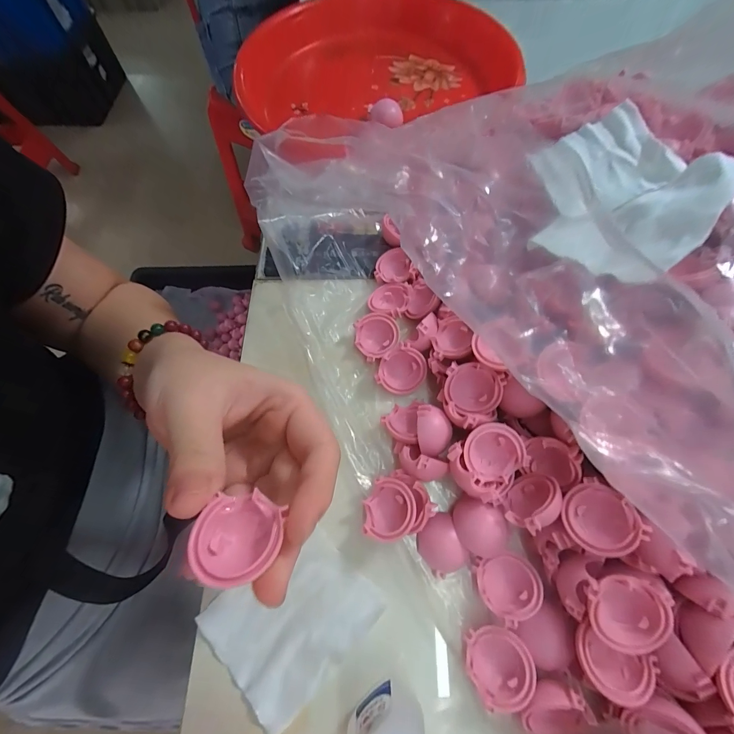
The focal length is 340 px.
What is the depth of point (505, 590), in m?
0.159
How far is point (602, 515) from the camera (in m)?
0.146
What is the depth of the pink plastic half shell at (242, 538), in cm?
11.3
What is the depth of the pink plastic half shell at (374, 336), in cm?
22.1
